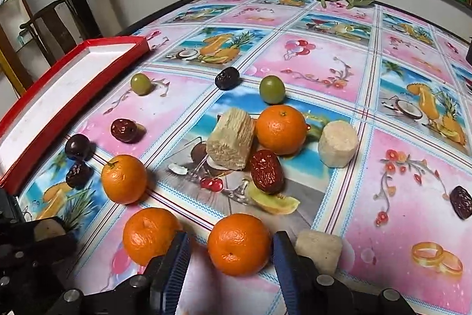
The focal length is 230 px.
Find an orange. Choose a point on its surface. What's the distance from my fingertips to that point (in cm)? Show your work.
Where the fingertips would meet: pixel (232, 241), depth ≈ 12.9 cm
Orange: pixel (238, 246), depth ≈ 10.8 cm
Ahead = object depth - fingertip depth = 10.8 - 12.9 = -2.1 cm
Right of the fingertips ≈ 0.2 cm
Down from the fingertips ≈ -0.4 cm
Total distance = sqrt(ahead^2 + right^2 + down^2) = sqrt((-2.1)^2 + 0.2^2 + (-0.4)^2) = 2.1 cm
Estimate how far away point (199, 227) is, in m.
0.148
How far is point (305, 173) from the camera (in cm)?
16.0
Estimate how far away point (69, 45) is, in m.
1.201
